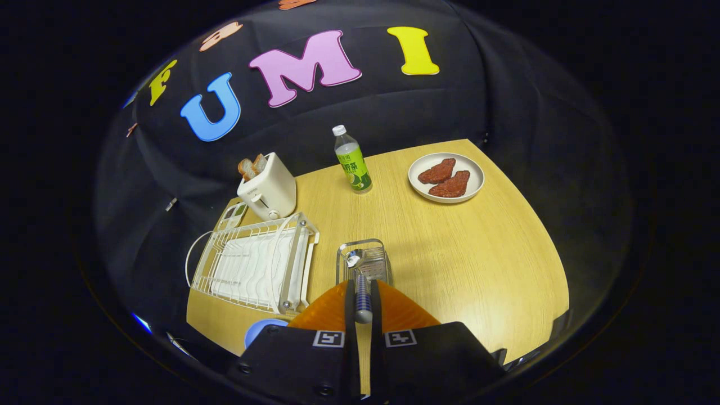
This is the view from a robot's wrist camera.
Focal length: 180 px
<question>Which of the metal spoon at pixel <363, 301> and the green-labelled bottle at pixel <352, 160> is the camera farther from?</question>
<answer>green-labelled bottle</answer>
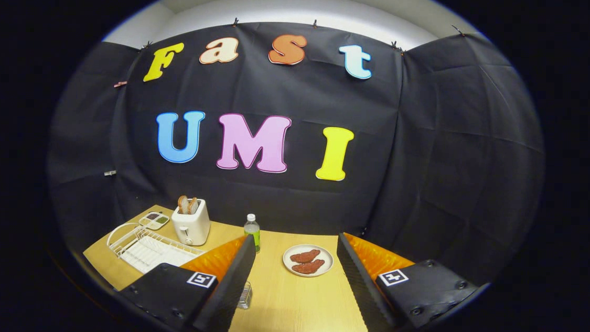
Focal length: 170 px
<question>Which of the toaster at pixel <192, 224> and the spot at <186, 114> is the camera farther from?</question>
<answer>spot at <186, 114></answer>
